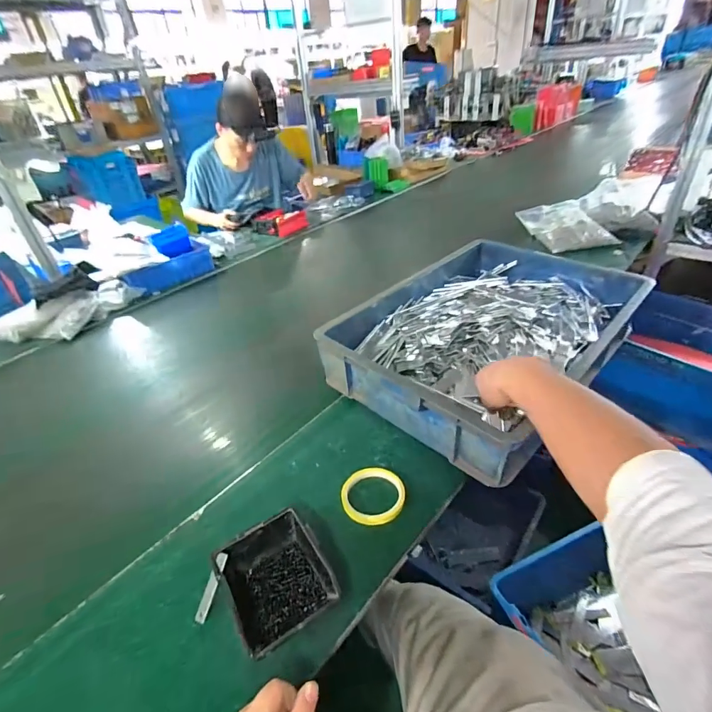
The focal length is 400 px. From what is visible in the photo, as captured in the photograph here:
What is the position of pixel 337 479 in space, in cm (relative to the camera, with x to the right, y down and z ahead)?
(-3.1, 20.1, 65.6)

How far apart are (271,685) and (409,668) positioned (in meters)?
0.36

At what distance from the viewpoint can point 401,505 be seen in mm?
601

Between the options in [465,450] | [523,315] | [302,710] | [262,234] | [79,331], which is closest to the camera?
[302,710]

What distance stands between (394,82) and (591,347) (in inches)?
88.21

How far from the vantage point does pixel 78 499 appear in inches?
53.51

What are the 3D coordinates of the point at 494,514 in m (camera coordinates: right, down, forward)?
(0.399, 0.457, 1.161)

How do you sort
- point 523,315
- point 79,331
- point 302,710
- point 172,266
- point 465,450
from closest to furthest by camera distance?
1. point 302,710
2. point 465,450
3. point 523,315
4. point 79,331
5. point 172,266

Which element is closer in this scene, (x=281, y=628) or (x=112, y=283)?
(x=281, y=628)

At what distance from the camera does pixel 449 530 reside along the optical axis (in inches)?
46.29

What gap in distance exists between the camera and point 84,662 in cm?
47.3

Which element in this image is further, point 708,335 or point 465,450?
point 708,335

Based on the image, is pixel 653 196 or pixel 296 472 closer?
pixel 296 472

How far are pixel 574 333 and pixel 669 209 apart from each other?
91.1cm

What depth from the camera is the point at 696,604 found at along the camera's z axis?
0.27 meters

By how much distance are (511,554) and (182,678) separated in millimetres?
959

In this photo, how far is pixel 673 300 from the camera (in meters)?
1.40

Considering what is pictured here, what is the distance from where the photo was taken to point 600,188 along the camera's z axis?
4.944 feet

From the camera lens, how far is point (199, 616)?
493mm

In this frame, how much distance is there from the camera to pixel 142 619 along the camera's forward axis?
0.50 metres

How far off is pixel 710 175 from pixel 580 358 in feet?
3.29

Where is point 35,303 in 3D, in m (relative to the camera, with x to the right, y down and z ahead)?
(-0.944, -0.156, 1.185)

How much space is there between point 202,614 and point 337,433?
1.113 ft
